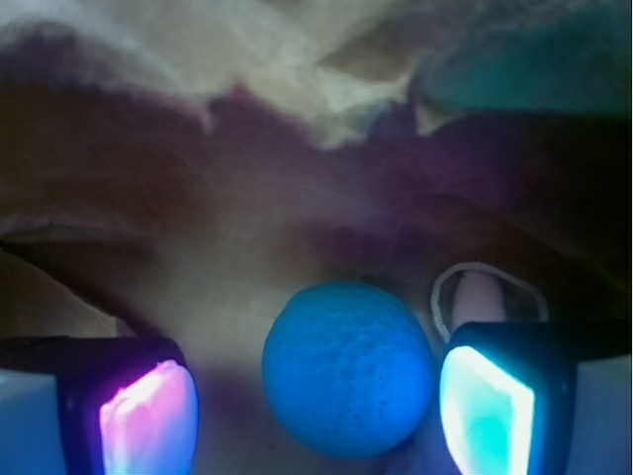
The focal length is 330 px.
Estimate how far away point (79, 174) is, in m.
0.087
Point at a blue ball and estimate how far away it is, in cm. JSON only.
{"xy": [348, 360], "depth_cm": 6.6}
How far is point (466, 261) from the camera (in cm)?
8.4
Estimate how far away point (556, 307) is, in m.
0.079
